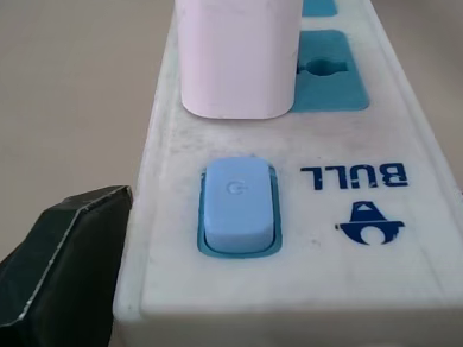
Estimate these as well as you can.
true width of the blue switch (millimeters)	11
